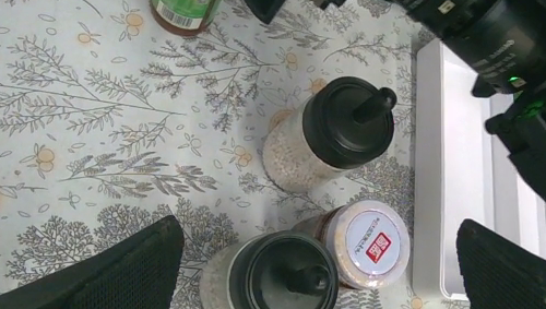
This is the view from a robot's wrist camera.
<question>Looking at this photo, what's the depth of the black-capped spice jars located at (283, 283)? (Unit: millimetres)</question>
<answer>Close to 268 millimetres.</answer>
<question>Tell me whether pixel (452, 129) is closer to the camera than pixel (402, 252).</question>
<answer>nope</answer>
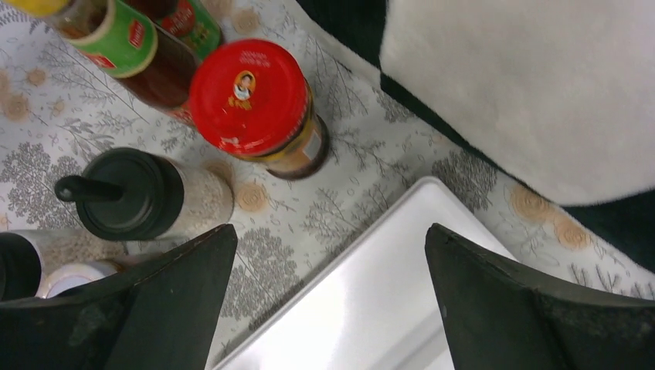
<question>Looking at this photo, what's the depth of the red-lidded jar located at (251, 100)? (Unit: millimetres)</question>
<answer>Close to 178 millimetres.</answer>
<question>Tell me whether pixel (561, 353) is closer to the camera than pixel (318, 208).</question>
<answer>yep</answer>
